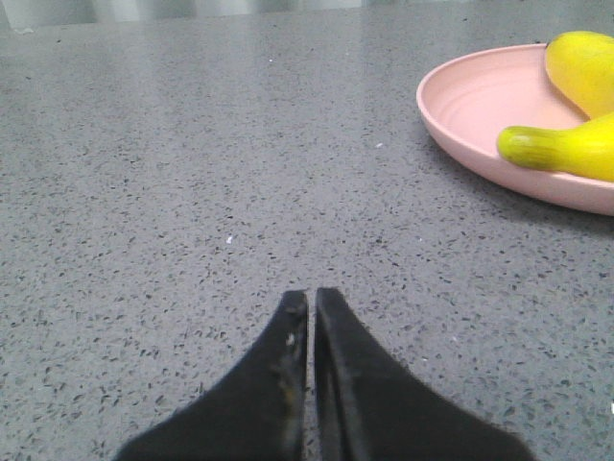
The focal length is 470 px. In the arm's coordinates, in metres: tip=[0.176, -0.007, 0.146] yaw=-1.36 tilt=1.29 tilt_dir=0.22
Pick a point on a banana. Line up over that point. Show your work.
Banana: pixel (578, 55)
Going straight down, the gripper lands at: (305, 434)
Gap right in the picture ≈ 0.163 m
Gap up in the picture ≈ 0.214 m
Picture right, in the arm's axes = (cos(yaw), sin(yaw)) = (cos(-1.36), sin(-1.36)) = (0.209, -0.978)
Picture up, in the arm's axes = (-sin(yaw), cos(yaw)) = (0.978, 0.209)
Move = gap right · picture right + gap up · picture up = 0.163 · (0.209, -0.978) + 0.214 · (0.978, 0.209) = (0.243, -0.115) m
Target = tip + move = (0.176, -0.007) + (0.243, -0.115) = (0.419, -0.122) m
Distance to move = √(0.243² + (-0.115)²) = 0.269 m
Lined up to begin with (within 0.02 m)? 0.269 ≥ 0.02, so no
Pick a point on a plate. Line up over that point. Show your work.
Plate: pixel (481, 93)
Going straight down, the gripper lands at: (305, 434)
Gap right in the picture ≈ 0.121 m
Gap up in the picture ≈ 0.241 m
Picture right, in the arm's axes = (cos(yaw), sin(yaw)) = (cos(-1.36), sin(-1.36)) = (0.209, -0.978)
Picture up, in the arm's axes = (-sin(yaw), cos(yaw)) = (0.978, 0.209)
Move = gap right · picture right + gap up · picture up = 0.121 · (0.209, -0.978) + 0.241 · (0.978, 0.209) = (0.261, -0.068) m
Target = tip + move = (0.176, -0.007) + (0.261, -0.068) = (0.437, -0.075) m
Distance to move = √(0.261² + (-0.068)²) = 0.270 m
Lined up to begin with (within 0.02 m)? 0.270 ≥ 0.02, so no
